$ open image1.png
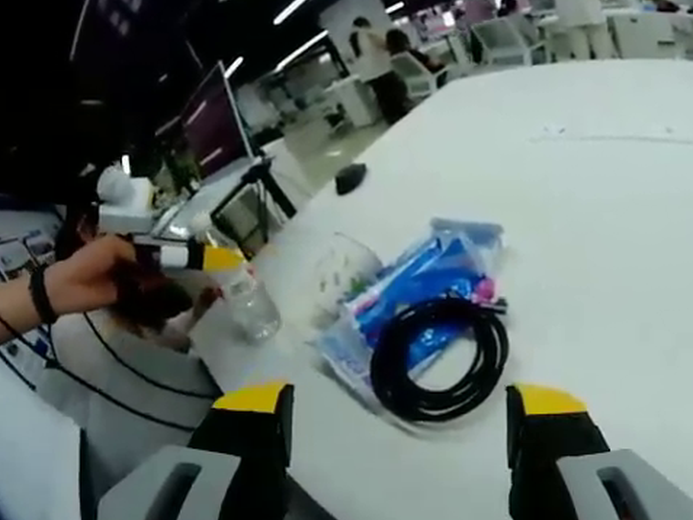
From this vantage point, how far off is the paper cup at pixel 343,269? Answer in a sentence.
From the viewpoint of this photo, the paper cup at pixel 343,269 is 328 millimetres away.

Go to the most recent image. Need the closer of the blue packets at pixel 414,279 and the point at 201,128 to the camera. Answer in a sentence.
From the camera's viewpoint, the closer of the blue packets at pixel 414,279 and the point at 201,128 is the blue packets at pixel 414,279.

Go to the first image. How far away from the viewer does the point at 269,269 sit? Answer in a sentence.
Measured from the camera, the point at 269,269 is 553 millimetres away.

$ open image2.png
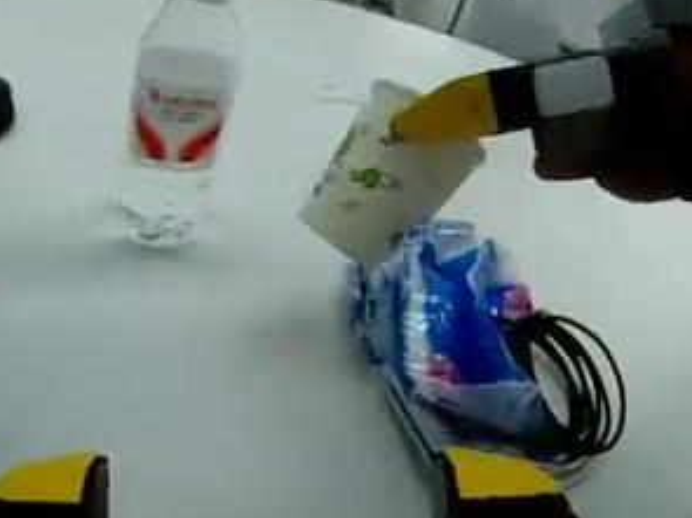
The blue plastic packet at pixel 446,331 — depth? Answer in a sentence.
The distance between the lens and the blue plastic packet at pixel 446,331 is 294 millimetres.

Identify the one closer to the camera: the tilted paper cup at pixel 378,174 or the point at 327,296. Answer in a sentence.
Of the tilted paper cup at pixel 378,174 and the point at 327,296, the shallower in depth is the tilted paper cup at pixel 378,174.

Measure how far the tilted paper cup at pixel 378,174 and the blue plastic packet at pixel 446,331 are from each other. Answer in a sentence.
The tilted paper cup at pixel 378,174 and the blue plastic packet at pixel 446,331 sit about 115 millimetres from each other.

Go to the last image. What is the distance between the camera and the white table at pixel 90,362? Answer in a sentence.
From the lens, the white table at pixel 90,362 is about 217 millimetres away.

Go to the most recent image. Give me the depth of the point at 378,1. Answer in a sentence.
The range from the camera to the point at 378,1 is 3057 millimetres.

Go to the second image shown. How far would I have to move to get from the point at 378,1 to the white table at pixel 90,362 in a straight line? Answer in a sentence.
The Euclidean distance from the point at 378,1 to the white table at pixel 90,362 measures 3383 millimetres.

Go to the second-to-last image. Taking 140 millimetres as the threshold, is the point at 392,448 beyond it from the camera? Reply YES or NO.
YES

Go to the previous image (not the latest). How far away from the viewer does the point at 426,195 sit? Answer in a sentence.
From where the picture was taken, the point at 426,195 is about 458 millimetres away.

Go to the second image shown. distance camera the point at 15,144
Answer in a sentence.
The point at 15,144 lies at roughly 309 millimetres from the camera.

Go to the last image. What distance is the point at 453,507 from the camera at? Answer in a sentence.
The camera is separated from the point at 453,507 by 86 millimetres.

